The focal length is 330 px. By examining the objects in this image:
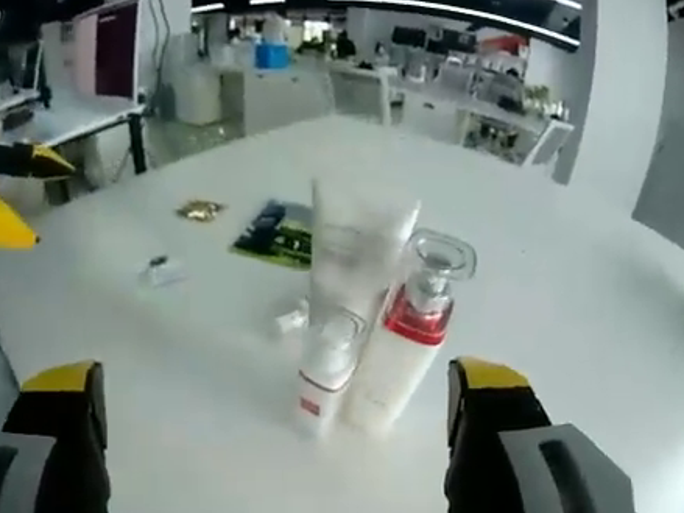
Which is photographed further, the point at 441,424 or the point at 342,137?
the point at 342,137

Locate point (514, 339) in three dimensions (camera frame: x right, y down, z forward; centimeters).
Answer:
(20.9, 10.1, 34.8)

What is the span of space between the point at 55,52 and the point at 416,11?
5.185 m

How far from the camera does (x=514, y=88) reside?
3239 millimetres

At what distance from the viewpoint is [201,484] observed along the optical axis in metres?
0.183

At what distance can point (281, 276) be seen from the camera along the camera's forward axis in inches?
15.32

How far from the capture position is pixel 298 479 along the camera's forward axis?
204 mm

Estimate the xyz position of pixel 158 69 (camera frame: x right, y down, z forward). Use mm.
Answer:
(-2277, -2399, 3248)

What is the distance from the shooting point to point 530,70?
412.1 centimetres

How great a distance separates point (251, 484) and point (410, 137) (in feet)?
3.412

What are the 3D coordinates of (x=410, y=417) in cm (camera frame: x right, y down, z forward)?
(6.5, 13.9, 26.1)

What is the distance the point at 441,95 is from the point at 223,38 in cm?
340.9

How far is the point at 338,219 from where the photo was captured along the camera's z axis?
0.181 metres

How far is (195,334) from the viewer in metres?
0.297

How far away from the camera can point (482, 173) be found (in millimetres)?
823

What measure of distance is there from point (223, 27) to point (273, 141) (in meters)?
4.572

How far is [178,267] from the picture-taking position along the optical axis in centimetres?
37.0

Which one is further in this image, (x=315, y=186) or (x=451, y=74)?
(x=451, y=74)

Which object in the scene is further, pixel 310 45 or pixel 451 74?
pixel 310 45

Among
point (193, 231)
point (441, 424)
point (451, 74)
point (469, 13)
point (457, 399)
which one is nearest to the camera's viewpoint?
point (457, 399)

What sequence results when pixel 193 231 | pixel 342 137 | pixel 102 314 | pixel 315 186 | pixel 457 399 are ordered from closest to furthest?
pixel 457 399 → pixel 315 186 → pixel 102 314 → pixel 193 231 → pixel 342 137

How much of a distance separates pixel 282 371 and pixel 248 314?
81 millimetres

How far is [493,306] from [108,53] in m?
0.856
